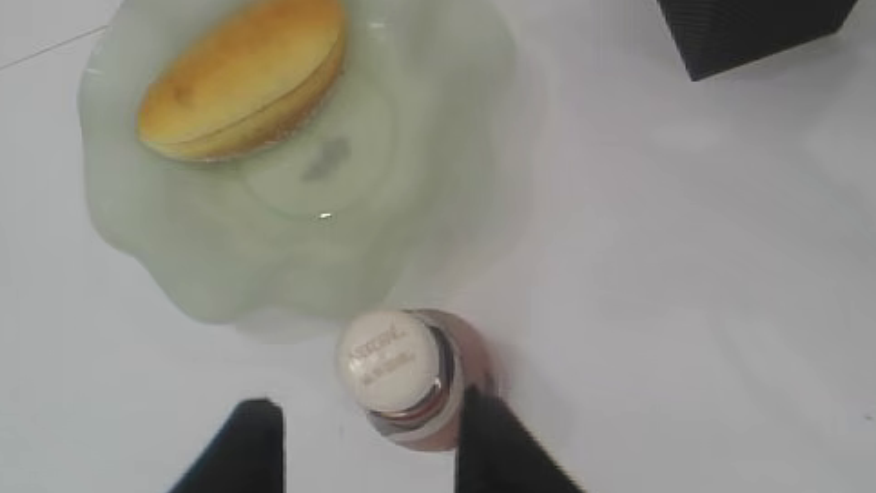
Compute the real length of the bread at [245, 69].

About 11.6 centimeters.

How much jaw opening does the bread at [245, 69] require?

About 6.2 centimeters.

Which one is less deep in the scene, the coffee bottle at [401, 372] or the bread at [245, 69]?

The coffee bottle.

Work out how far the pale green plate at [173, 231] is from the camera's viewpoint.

About 44.7 centimeters.

